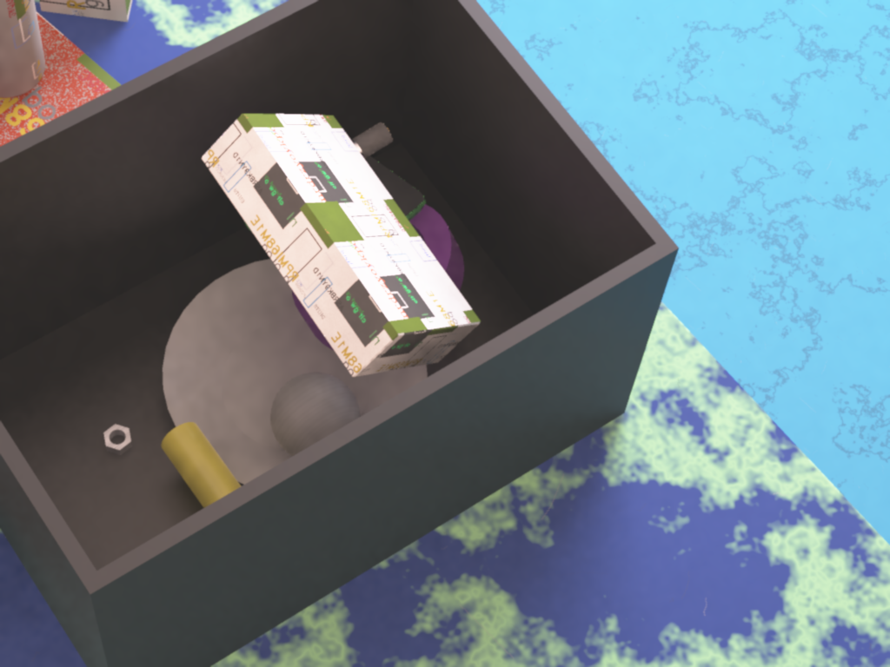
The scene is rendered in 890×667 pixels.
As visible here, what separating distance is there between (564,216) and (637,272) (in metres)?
0.115

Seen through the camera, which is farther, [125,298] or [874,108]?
[874,108]

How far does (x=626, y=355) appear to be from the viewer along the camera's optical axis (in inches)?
50.72

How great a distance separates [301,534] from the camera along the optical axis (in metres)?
1.193

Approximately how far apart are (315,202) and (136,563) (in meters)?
0.238

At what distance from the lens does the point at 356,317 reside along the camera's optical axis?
1173 millimetres

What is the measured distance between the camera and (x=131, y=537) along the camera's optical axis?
131.9cm

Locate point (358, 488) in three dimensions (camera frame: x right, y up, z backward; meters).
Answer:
(-0.049, -0.088, -1.189)

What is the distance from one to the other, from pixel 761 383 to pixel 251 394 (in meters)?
0.931

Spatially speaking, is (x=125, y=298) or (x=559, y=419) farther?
(x=125, y=298)

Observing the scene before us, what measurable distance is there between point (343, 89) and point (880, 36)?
1.191 m

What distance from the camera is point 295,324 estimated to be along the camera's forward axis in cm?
139.0

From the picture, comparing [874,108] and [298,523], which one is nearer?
[298,523]

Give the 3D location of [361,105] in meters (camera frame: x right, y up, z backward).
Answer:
(-0.055, 0.150, -1.388)

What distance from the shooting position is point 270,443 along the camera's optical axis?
1.350 meters

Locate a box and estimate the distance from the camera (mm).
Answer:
[340, 241], 1183 mm

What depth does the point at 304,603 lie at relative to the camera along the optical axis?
1.298m

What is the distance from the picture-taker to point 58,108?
146.1 cm
